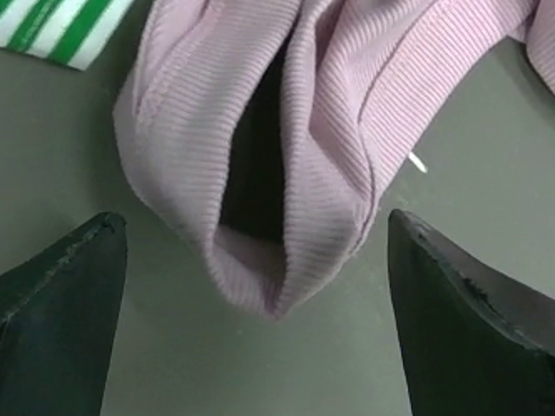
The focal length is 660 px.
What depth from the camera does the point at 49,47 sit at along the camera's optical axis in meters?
0.155

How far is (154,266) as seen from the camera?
17.0 cm

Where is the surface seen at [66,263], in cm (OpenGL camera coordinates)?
(-3.6, -0.9, -11.0)

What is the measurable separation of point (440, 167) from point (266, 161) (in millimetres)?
56

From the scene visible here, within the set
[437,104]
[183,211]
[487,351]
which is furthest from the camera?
[437,104]

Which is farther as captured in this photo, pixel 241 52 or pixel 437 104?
pixel 437 104

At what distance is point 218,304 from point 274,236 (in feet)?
0.077

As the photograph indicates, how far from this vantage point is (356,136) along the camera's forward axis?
16.6 cm

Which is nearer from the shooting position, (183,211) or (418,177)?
(183,211)

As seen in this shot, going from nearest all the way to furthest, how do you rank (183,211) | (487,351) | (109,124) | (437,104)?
(487,351) < (183,211) < (109,124) < (437,104)

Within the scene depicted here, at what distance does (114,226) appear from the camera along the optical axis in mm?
140

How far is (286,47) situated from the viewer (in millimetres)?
166

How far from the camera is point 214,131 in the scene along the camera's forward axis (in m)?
0.142

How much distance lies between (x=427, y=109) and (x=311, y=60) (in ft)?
0.143

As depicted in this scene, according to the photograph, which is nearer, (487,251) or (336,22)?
(336,22)

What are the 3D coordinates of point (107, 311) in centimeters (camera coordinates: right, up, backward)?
(-3.5, -2.1, -13.4)

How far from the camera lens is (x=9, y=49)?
0.156 meters

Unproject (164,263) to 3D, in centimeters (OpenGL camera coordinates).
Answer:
(-2.9, -1.4, -17.1)

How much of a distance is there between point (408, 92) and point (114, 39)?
8.2 cm

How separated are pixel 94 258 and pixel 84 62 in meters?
0.059

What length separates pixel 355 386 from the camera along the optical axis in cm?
19.1

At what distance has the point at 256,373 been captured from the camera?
0.593 feet

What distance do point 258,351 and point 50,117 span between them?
3.25 inches
